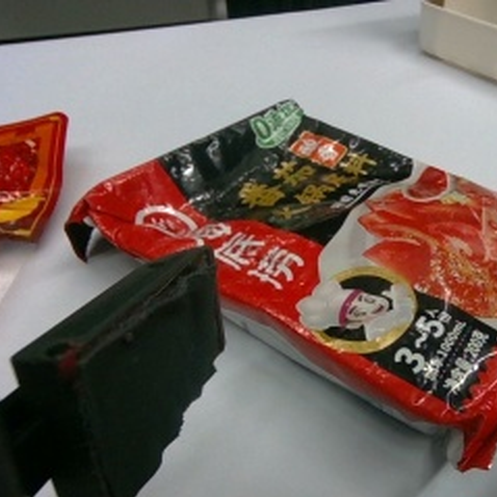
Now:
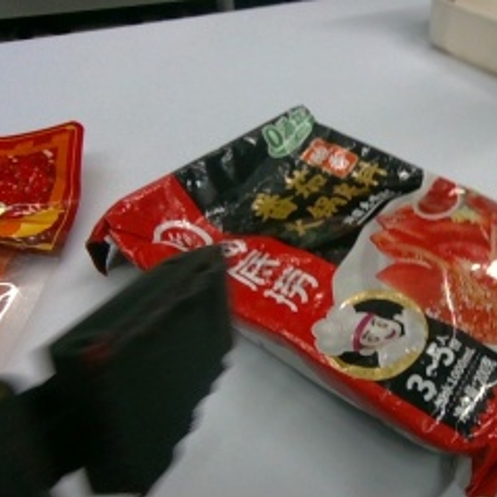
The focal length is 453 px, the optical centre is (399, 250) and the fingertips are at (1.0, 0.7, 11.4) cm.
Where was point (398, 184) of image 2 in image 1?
[387, 173]
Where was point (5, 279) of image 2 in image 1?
out of view
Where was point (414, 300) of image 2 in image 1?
[403, 276]
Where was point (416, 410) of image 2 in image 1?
[405, 383]
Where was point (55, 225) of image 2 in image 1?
[34, 212]
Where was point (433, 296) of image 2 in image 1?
[422, 272]
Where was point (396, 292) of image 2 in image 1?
[384, 268]
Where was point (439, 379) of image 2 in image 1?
[429, 351]
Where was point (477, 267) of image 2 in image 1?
[467, 245]
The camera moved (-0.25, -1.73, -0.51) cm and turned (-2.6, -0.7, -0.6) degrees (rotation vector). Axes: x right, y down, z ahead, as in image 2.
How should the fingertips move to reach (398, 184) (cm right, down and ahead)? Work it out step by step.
In image 1: (387, 173)
Lens distortion: small
With the camera's turn undone = (387, 173) rotated by (2.6, 0.7, 0.6) degrees = (393, 152)
Shift in y = 152 − 184 = -32 px
Pixels from centre = 152 − 250 = -98 px
Depth = (focal length × move down − pixels from centre × move ahead) / shift = (453 × (-1.73) − (-98) × (-0.51)) / (-32) = (-783.69 − 49.98) / (-32) = -833.67 / (-32) = 26.1 cm
Right of the camera = (x − centre x) × depth / focal length = (398 − 399) × 26.1 / 453 = -0.1 cm
Down from the camera = (y − centre y) × depth / focal length = (184 − 250) × 26.1 / 453 = -3.8 cm
From the fingertips = (right, down, depth) − fingertips = (-0.1, -3.8, 26.1) − (1.0, 0.7, 11.4) = (-1.1, -4.5, 14.7) cm
If I closed now, would that point be between the fingertips? no
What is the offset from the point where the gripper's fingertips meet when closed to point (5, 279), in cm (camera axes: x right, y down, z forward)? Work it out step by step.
In image 1: out of view, so can't triangulate
Depth ≈ 19.5 cm
Right of the camera ≈ -17.2 cm
Down from the camera ≈ 1.3 cm
From the fingertips = (right, down, depth) − fingertips = (-17.2, 1.3, 19.5) − (1.0, 0.7, 11.4) = (-18.2, 0.6, 8.1) cm
If I closed now, would that point be between the fingertips? no
